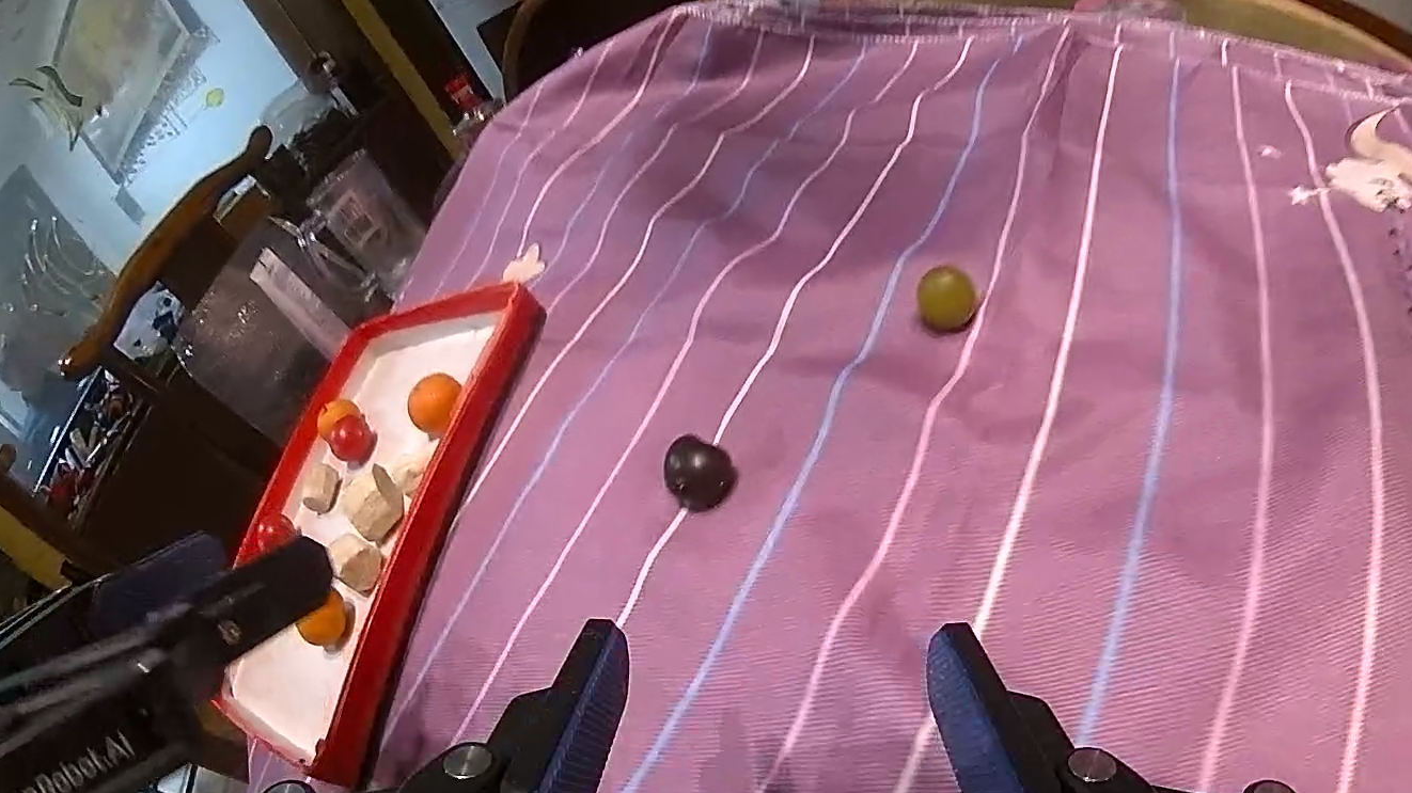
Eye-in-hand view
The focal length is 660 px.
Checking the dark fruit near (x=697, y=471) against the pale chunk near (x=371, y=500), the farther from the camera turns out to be the pale chunk.
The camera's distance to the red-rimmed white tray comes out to 27.7 cm.
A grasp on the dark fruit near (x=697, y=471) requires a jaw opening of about 2.8 cm.
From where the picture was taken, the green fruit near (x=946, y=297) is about 25.5 cm away.
